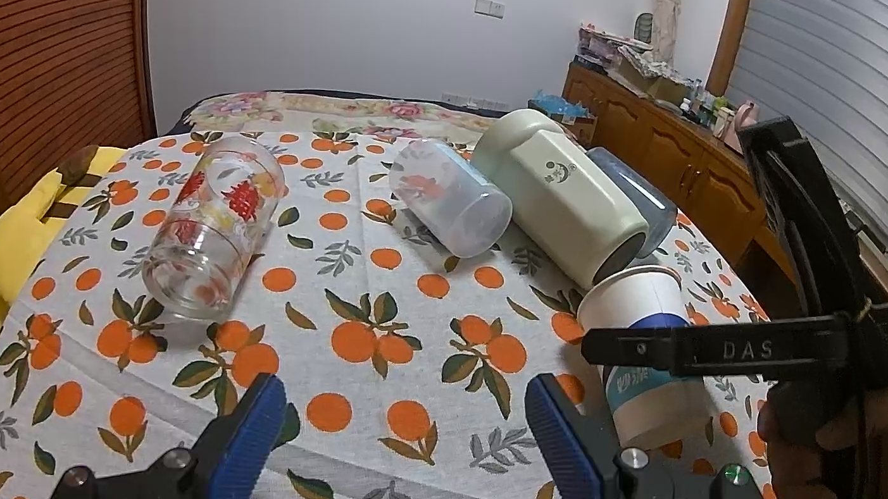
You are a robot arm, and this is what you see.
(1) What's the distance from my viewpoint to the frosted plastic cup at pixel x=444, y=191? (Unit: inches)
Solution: 9.8 inches
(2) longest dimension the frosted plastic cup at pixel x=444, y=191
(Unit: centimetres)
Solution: 9.3 centimetres
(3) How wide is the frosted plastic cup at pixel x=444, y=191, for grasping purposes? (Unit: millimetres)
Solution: 50 millimetres
